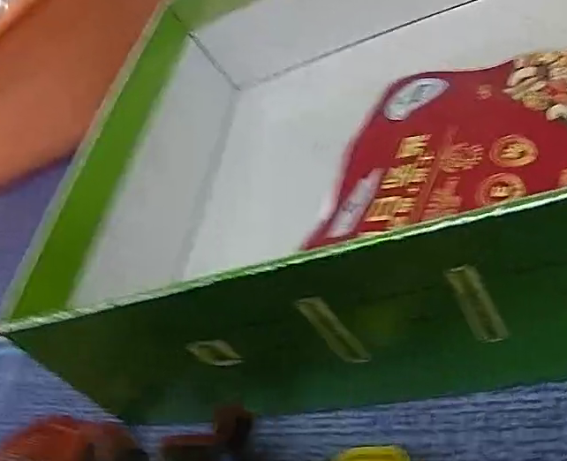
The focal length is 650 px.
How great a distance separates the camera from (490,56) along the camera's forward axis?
10.46 inches

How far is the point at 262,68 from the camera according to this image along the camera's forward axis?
1.144ft

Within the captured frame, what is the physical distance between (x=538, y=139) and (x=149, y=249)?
15.8 centimetres

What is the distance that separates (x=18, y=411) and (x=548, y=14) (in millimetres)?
304

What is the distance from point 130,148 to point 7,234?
0.211 m

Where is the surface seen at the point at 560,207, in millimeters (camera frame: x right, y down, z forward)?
(51, -5, 114)

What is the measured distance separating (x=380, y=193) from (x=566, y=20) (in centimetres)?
12.1

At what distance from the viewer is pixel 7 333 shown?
19.4 centimetres

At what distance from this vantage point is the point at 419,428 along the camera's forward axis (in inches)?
6.95

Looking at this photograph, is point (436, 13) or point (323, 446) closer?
point (323, 446)

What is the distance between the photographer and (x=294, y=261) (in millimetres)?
141

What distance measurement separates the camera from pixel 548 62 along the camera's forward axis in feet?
0.766

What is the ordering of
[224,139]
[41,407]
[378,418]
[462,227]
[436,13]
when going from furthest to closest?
[224,139]
[436,13]
[41,407]
[378,418]
[462,227]

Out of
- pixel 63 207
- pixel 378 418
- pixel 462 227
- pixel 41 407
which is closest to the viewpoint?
pixel 462 227

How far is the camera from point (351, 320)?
153 mm

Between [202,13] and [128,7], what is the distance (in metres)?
0.102

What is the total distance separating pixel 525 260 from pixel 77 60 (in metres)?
0.330

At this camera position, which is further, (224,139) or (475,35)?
(224,139)

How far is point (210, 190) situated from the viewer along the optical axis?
1.043 feet

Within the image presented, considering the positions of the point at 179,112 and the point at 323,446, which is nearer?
the point at 323,446

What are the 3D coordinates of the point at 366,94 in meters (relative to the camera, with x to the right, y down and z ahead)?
(0.039, -0.062, 0.296)

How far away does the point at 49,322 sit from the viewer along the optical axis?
18.2 cm

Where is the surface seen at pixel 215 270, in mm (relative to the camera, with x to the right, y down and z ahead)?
(-29, 17, 275)
